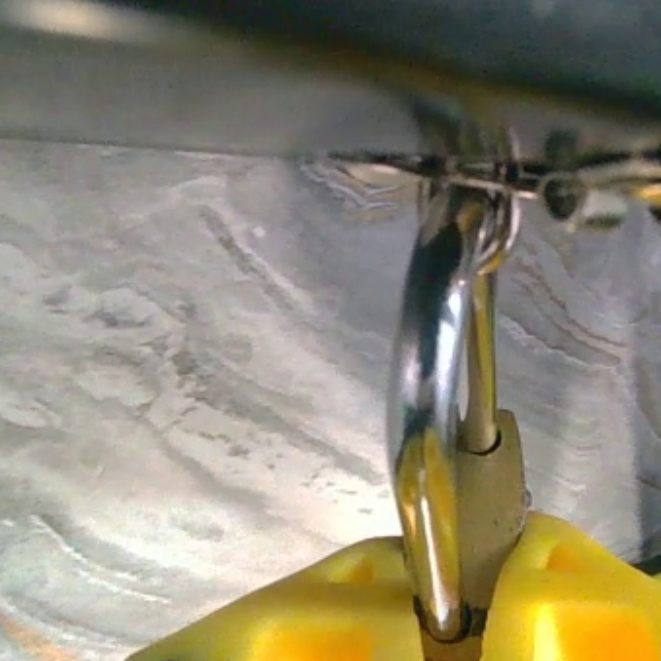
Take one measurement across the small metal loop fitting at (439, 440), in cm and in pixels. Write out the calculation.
Real size: about 4.0 cm
Edges: (423, 617), (464, 188)
Size in the image = sqrt((464 - 423)^2 + (617 - 188)^2) = 431 px
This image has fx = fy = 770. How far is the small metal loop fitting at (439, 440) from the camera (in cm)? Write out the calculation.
Depth = focal length * real size / size in the image = 770 * 4.0 / 431 = 7.1 cm
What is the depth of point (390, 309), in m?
0.128
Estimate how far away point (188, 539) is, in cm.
10.9
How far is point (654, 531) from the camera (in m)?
0.192
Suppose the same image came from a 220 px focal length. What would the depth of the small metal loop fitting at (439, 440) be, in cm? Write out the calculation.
Depth = focal length * real size / size in the image = 220 * 4.0 / 431 = 2.0 cm
